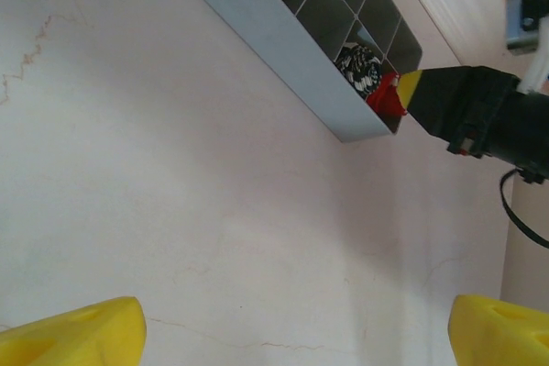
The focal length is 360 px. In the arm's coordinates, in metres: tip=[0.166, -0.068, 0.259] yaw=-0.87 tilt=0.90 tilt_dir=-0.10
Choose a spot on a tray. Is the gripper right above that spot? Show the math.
Tray: pixel (299, 53)
Going straight down, the gripper lands at: (83, 258)
Error right in the picture ≈ 0.179 m
Error up in the picture ≈ 0.204 m
Picture right, in the arm's axes = (cos(yaw), sin(yaw)) = (cos(-0.87), sin(-0.87)) = (0.645, -0.764)
Picture up, in the arm's axes = (-sin(yaw), cos(yaw)) = (0.764, 0.645)
Move = error right · picture right + error up · picture up = 0.179 · (0.645, -0.764) + 0.204 · (0.764, 0.645) = (0.271, -0.005) m
New position = tip + move = (0.166, -0.068) + (0.271, -0.005) = (0.437, -0.073) m
Length of the move = √(0.271² + (-0.005)²) = 0.271 m
Lined up (within 0.02 m)? 0.271 ≥ 0.02, so no
